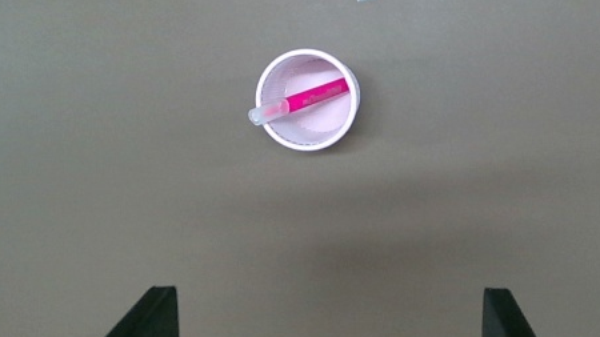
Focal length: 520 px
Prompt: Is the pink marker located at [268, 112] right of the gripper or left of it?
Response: Looks like left.

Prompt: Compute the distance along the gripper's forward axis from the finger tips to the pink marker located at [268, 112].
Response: 29.2 centimeters along the approach axis.

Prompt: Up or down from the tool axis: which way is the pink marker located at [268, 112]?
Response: Move up.

